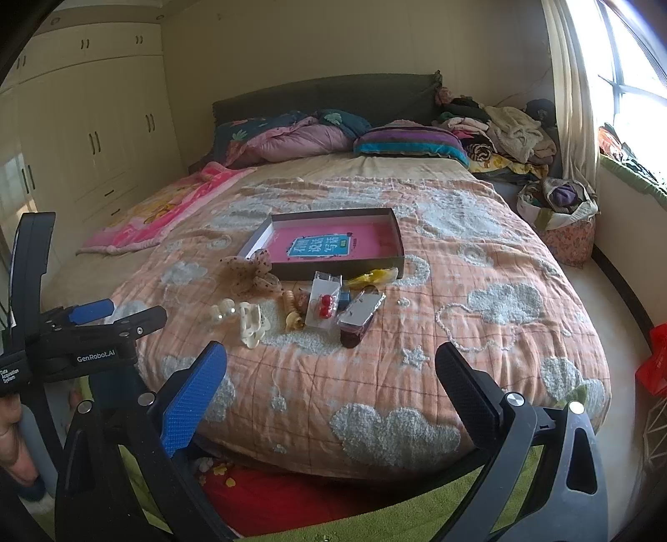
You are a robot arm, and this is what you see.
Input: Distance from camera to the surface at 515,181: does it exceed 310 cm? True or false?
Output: False.
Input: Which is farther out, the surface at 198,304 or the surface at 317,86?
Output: The surface at 317,86.
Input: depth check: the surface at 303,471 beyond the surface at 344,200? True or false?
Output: False.
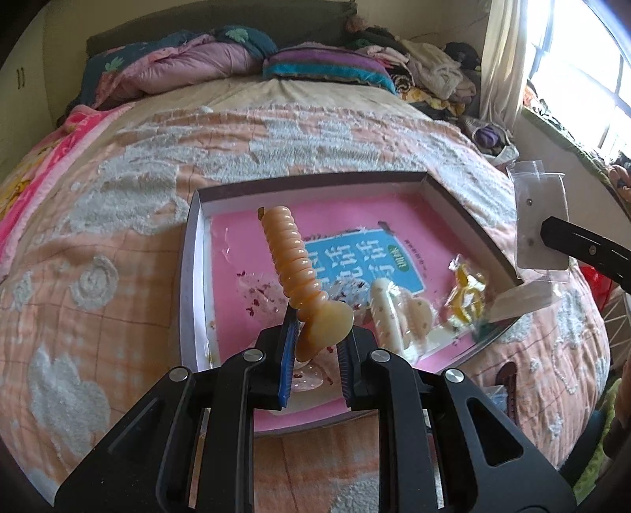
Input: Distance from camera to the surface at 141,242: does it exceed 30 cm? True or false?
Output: False.
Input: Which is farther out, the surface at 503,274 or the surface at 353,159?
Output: The surface at 353,159.
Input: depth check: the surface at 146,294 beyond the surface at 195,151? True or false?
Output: False.
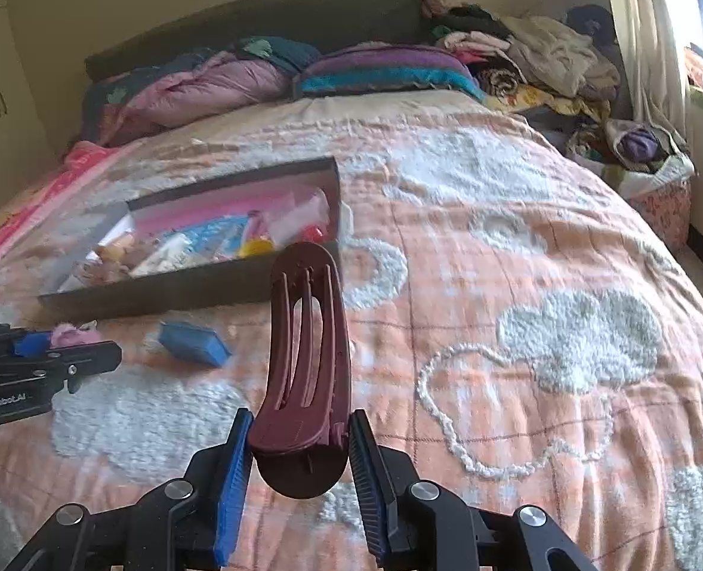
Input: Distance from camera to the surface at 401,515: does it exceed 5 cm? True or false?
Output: True.
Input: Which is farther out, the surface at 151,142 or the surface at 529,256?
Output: The surface at 151,142.
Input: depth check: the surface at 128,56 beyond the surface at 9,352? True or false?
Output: True.
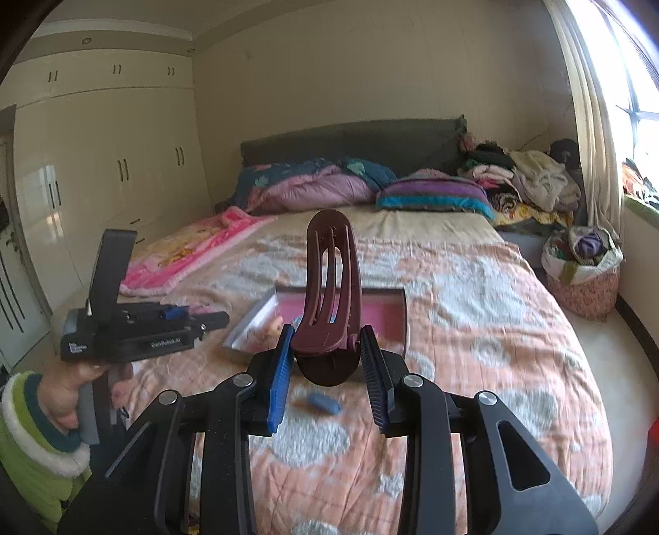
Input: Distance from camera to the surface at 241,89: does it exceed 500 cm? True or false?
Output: False.
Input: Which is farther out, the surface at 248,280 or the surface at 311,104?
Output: The surface at 311,104.
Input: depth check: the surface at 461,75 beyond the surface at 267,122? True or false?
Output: False.
